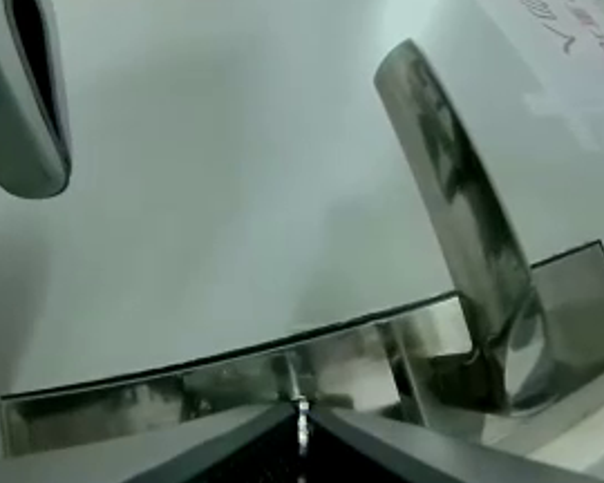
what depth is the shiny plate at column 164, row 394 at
About 13.1 centimetres.
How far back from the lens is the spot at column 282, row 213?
About 16.7 centimetres.
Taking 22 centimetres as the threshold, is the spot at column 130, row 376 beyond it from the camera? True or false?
False.
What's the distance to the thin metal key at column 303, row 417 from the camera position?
About 10.4 centimetres.
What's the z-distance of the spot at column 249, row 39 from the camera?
About 21.1 centimetres.
